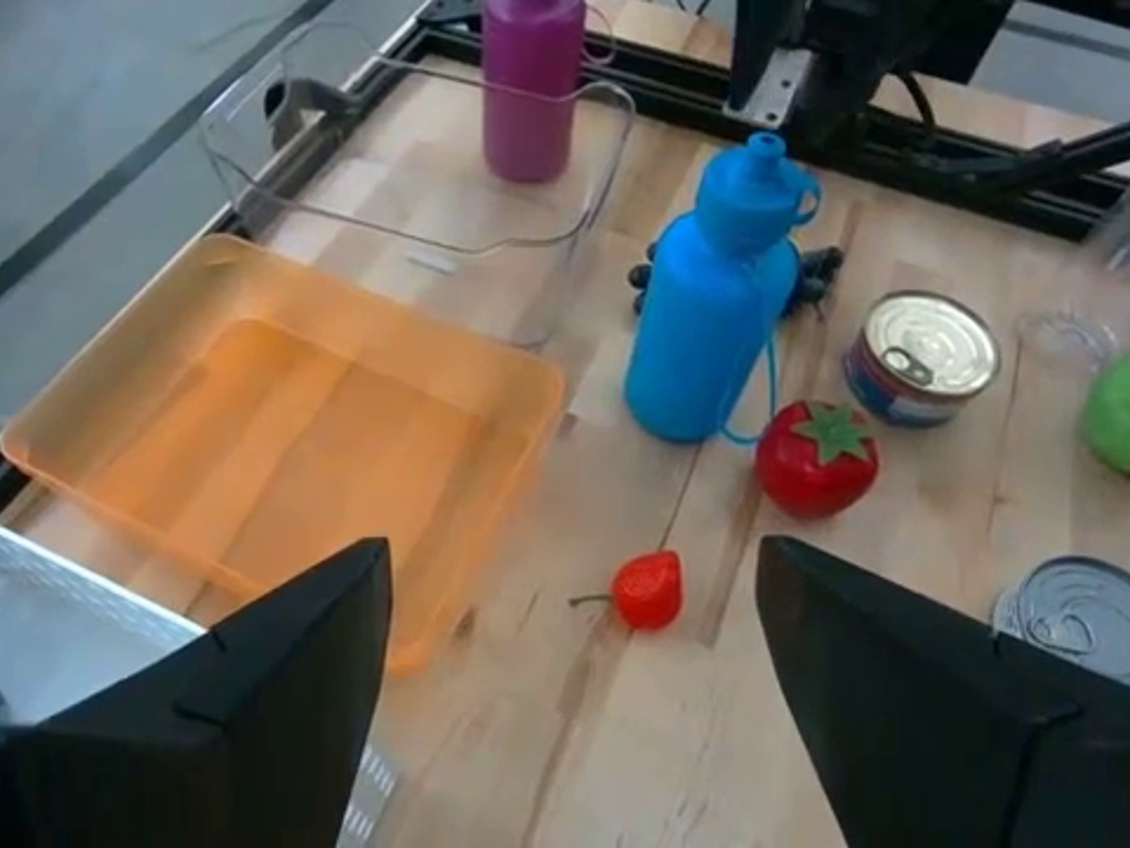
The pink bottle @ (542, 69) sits 53.2 cm from the camera.
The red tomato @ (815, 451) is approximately 6.3 cm in width.
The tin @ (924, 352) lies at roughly 47.8 cm from the camera.
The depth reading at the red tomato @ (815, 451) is 41.6 cm.
